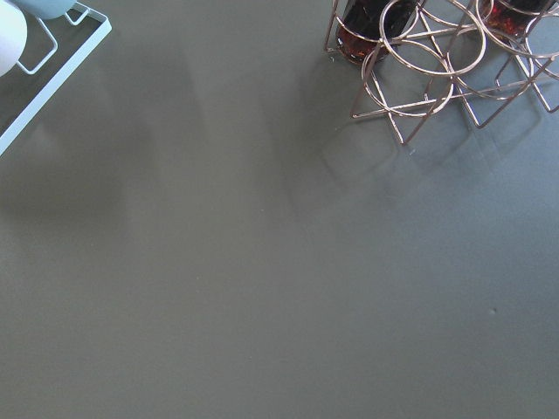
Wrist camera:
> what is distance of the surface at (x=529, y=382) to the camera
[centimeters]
35.1
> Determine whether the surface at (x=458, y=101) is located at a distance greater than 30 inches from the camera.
nope
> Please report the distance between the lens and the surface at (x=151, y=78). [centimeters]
42.6
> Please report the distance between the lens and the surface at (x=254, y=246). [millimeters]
373
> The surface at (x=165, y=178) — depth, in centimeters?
38.9
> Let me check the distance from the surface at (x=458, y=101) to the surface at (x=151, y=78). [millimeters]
333
